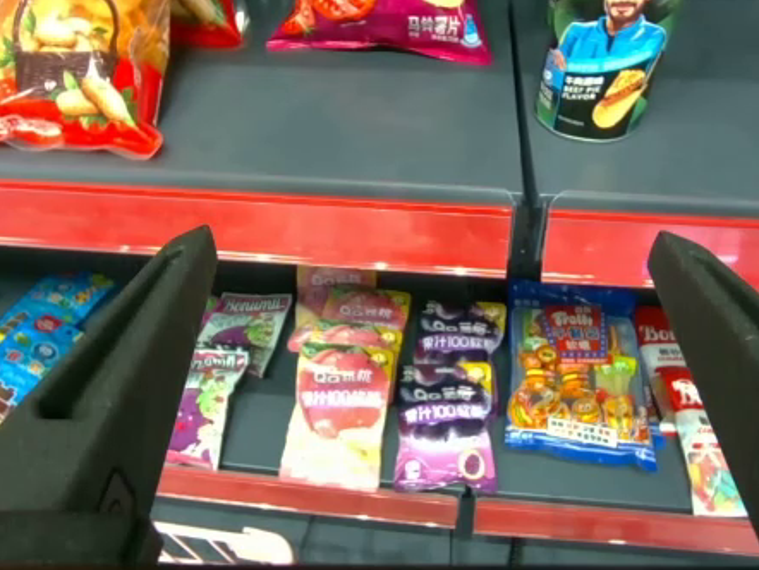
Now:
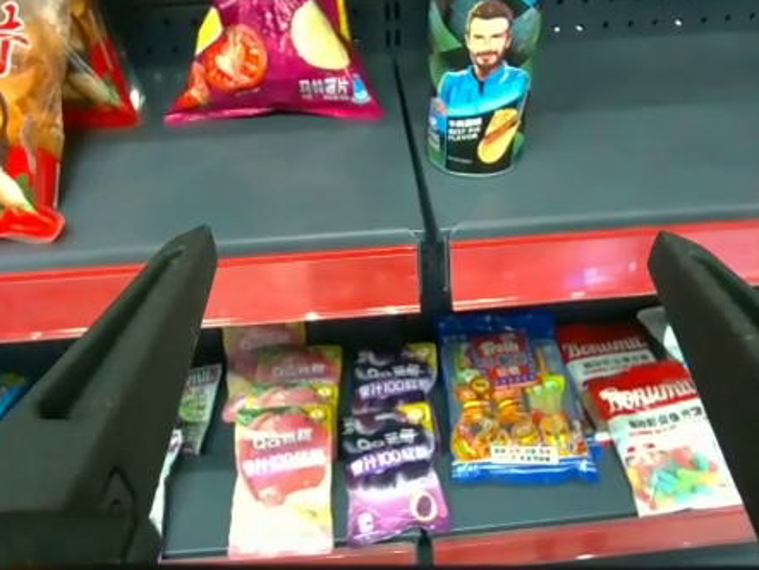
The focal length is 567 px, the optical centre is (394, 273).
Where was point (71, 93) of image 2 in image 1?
[179, 9]
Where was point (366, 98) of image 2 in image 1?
[477, 42]
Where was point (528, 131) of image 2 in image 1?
[652, 96]
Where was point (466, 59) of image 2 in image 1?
[598, 9]
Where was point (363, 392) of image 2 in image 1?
[426, 343]
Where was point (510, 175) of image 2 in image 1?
[624, 144]
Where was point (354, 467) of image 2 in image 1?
[408, 415]
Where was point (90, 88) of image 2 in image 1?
[197, 5]
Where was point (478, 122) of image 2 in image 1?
[599, 82]
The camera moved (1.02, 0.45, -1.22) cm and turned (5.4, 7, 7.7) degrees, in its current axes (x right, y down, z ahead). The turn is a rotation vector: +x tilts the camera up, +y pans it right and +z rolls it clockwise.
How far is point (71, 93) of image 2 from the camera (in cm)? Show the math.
Match in image 1: (179, 9)
Lens distortion: small
Corrected for the turn = (179, 9) rotated by (-5.4, -7, -7.7) degrees = (74, 94)
Parallax in x = 74 − 71 = 3 px, too small to triangulate
Estimated depth ≈ 44.2 cm
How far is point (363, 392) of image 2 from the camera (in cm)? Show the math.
Match in image 1: (426, 343)
Lens distortion: small
Corrected for the turn = (426, 343) rotated by (-5.4, -7, -7.7) degrees = (370, 398)
Parallax in x = 370 − 363 = 7 px, too small to triangulate
Estimated depth ≈ 72.8 cm
